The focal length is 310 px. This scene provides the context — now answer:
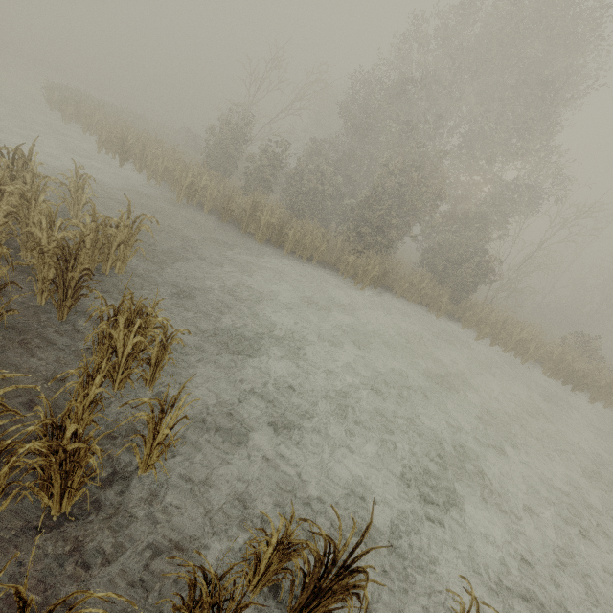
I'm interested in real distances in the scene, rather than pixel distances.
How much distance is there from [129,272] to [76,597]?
6.76m

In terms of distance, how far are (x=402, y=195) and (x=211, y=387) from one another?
15.8m

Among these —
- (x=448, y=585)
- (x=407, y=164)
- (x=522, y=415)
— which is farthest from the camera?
(x=407, y=164)

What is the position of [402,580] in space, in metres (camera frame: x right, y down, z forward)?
(1.32, 3.77, 4.21)

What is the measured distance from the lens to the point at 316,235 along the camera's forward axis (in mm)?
16547

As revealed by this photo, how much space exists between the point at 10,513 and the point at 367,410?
613 cm

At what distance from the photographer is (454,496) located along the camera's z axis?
606 centimetres

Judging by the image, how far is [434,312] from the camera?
18.7 m

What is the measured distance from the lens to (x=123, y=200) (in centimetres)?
1257

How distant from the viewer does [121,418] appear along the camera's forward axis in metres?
4.46

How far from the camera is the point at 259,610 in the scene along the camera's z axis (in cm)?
329

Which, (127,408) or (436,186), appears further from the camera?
(436,186)

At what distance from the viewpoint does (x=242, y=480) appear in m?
4.46

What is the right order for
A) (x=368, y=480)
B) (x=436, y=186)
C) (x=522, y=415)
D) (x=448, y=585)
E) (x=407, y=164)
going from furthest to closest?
(x=407, y=164)
(x=436, y=186)
(x=522, y=415)
(x=368, y=480)
(x=448, y=585)

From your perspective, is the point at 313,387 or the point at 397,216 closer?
the point at 313,387

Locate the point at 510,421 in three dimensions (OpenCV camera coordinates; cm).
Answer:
(672, 381, 1012)

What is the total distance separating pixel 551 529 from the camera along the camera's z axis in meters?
6.43

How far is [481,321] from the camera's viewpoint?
18109 mm

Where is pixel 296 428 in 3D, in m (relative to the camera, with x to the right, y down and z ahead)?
(-0.19, 2.31, 5.80)

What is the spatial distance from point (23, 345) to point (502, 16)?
23.4 m

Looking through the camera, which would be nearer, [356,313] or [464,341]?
[356,313]

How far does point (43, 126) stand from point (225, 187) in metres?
11.5

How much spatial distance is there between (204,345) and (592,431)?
15.7m
